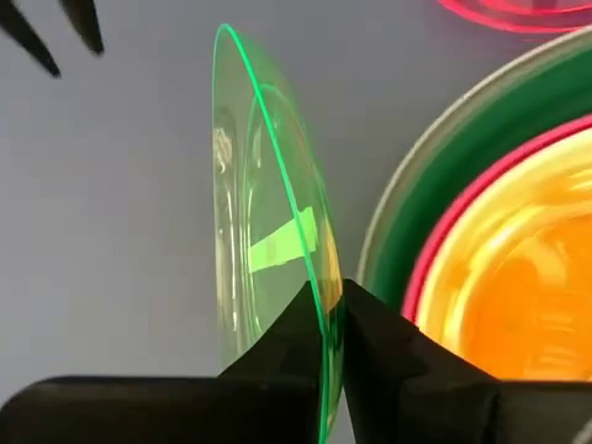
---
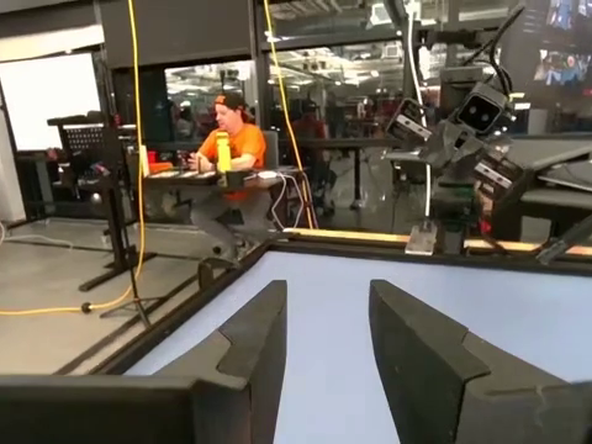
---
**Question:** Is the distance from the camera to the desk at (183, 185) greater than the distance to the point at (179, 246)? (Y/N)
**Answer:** N

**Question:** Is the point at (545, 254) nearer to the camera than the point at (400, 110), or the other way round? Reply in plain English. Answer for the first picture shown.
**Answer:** Pretty sure it's the point at (545, 254).

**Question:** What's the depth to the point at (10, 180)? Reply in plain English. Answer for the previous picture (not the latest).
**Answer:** It's 32.1 cm away.

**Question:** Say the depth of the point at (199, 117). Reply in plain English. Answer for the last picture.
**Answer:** Roughly 353.9 cm.

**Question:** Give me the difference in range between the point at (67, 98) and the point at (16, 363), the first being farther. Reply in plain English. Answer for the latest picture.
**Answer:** The gap is 160.9 cm.

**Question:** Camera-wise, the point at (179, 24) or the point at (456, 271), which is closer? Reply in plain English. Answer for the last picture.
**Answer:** The point at (456, 271) is closest.

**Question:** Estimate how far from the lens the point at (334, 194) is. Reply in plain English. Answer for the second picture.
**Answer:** It's about 360.7 cm away.

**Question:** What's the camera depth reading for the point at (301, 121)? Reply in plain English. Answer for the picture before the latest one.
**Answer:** 23.8 cm.

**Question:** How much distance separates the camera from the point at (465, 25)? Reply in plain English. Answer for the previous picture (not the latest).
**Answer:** Estimated at 21.4 cm.

